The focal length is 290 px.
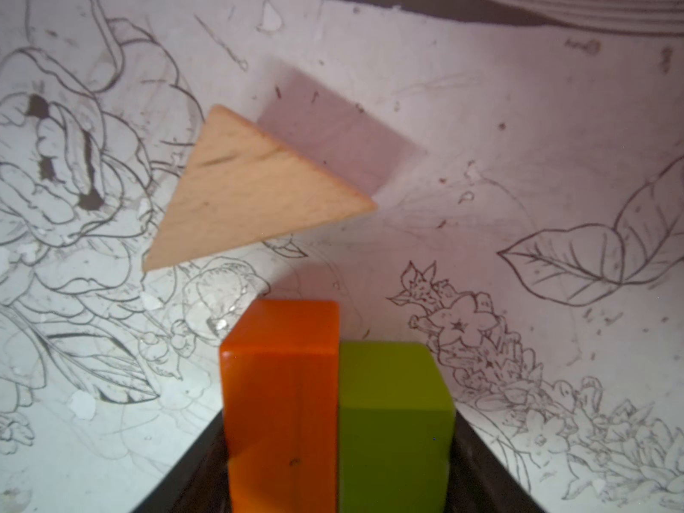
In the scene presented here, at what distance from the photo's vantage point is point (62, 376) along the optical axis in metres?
0.108

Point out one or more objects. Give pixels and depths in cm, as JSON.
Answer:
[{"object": "tan triangle", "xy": [252, 191], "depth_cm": 6.2}, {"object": "orange block", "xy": [280, 390], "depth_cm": 7.1}, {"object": "green block", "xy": [391, 409], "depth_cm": 7.3}]

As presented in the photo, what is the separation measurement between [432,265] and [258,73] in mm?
76

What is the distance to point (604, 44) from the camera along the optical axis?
80 millimetres

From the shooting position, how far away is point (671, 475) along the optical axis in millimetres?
113

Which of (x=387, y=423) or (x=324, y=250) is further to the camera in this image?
(x=324, y=250)

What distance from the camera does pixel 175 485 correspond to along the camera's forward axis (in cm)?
6.3

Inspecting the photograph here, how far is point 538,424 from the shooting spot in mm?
109

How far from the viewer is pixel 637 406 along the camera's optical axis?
0.350 ft

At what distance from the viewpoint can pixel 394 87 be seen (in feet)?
0.274

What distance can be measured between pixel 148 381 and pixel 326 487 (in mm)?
76

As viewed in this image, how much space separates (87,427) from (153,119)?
0.373 ft

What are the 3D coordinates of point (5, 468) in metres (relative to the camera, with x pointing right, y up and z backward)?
(-0.140, -0.082, -0.118)

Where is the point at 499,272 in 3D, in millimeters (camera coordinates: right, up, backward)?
(51, -5, -96)

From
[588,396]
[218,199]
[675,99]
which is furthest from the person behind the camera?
[588,396]

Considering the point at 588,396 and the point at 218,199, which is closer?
the point at 218,199

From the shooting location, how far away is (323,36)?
81 mm

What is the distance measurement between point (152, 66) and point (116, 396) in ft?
0.360
